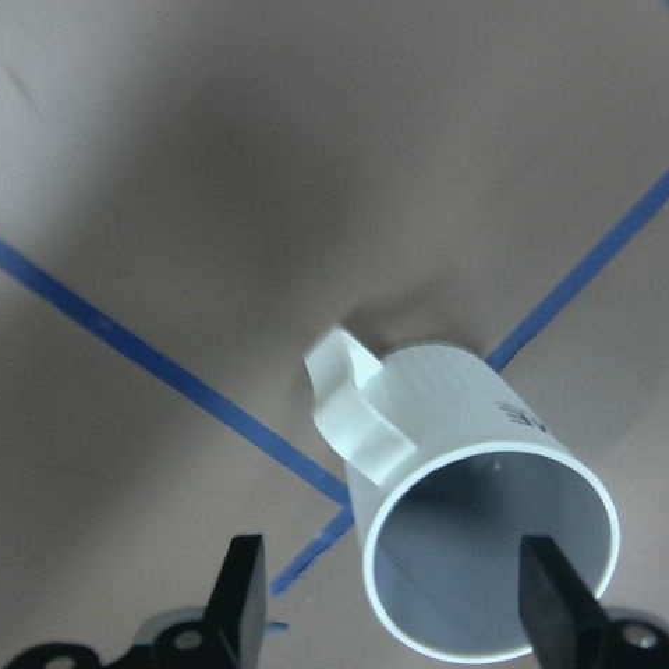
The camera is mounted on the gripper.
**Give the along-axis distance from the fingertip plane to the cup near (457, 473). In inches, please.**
5.1

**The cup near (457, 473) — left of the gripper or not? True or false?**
false

